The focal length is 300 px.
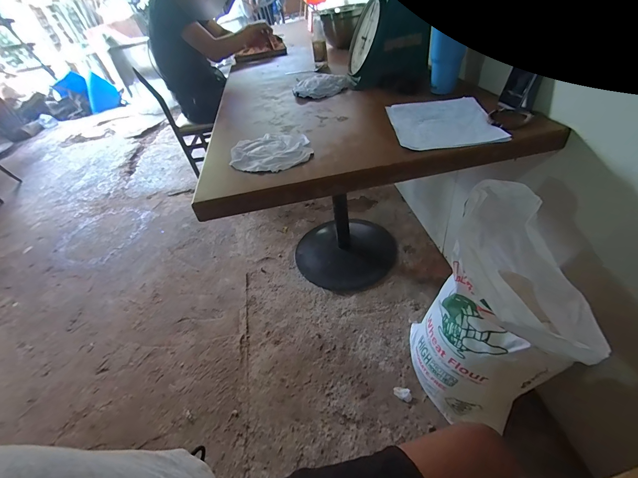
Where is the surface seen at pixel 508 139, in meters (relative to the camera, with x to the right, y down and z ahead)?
(0.378, -0.199, 0.601)

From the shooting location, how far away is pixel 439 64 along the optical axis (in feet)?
2.699

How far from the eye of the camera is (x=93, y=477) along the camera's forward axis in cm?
13.5

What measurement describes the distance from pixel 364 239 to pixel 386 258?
0.156 m

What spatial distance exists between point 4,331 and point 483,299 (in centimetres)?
195.0

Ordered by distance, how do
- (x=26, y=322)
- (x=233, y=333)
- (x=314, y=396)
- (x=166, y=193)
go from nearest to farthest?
(x=314, y=396)
(x=233, y=333)
(x=26, y=322)
(x=166, y=193)

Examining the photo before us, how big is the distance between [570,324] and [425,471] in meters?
0.346

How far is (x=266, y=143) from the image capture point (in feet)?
2.408

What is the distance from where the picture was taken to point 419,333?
89.2cm

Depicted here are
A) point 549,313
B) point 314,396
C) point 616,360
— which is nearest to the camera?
point 549,313

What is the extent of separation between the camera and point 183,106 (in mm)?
1793

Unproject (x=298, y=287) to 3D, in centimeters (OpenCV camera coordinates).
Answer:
(-9.0, 21.7, 135.2)

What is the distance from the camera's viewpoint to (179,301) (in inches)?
54.65

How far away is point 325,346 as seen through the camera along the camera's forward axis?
1.128m

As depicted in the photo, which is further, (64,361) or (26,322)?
(26,322)

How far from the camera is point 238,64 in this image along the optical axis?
5.113 ft

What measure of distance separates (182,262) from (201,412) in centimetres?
79.5

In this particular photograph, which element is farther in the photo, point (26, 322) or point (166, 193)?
point (166, 193)

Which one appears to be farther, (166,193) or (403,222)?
(166,193)

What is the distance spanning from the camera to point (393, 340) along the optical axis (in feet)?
3.627

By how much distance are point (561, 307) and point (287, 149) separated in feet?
2.074

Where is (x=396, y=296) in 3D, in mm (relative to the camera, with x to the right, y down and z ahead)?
(320, 236, 1238)

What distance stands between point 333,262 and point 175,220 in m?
1.087
